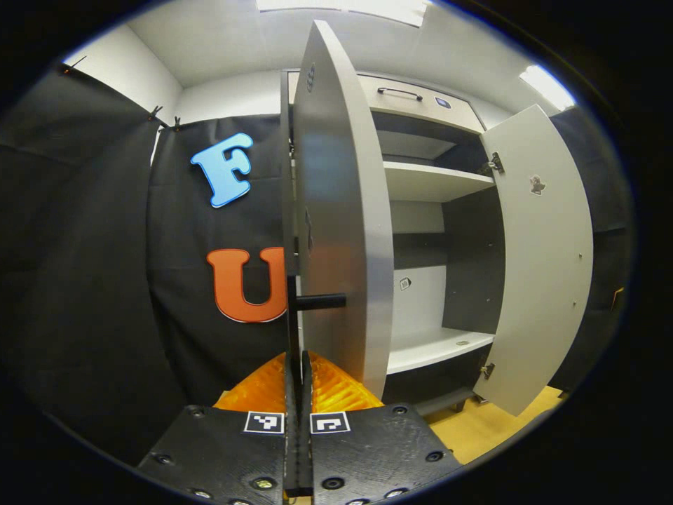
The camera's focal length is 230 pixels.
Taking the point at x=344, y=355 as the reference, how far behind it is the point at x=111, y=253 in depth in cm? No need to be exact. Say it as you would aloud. thirty-three centimetres
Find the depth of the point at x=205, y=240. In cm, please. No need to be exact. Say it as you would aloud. seventy-two centimetres
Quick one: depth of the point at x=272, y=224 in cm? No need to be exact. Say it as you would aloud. seventy-seven centimetres
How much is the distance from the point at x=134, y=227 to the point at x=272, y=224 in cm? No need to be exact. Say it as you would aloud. fifty-seven centimetres
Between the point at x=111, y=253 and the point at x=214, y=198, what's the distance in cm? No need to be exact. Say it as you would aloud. forty-six centimetres
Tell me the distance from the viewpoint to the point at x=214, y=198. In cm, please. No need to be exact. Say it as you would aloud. seventy-two centimetres
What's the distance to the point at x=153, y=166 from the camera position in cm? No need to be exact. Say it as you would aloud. sixty-six centimetres
